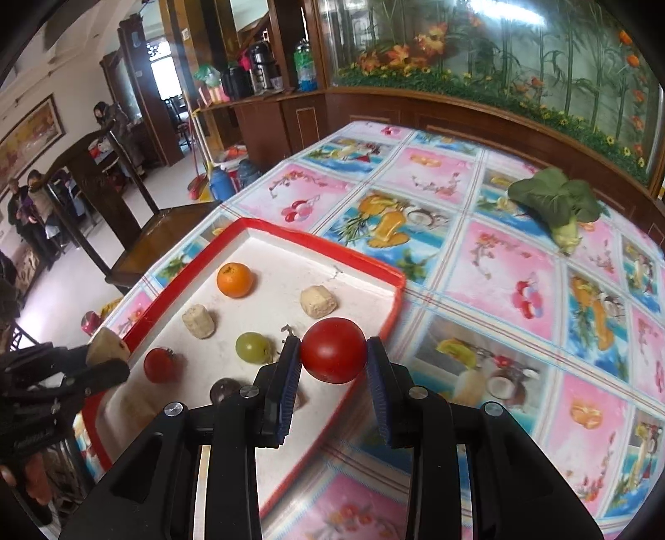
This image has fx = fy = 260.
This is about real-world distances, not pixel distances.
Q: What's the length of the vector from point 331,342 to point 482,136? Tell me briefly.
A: Roughly 116.3 cm in a straight line.
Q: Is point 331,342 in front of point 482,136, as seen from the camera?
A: yes
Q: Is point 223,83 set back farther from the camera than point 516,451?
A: yes
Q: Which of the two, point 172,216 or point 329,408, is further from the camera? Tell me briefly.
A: Farther: point 172,216
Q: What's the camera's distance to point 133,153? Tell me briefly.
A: Close to 249.8 cm.
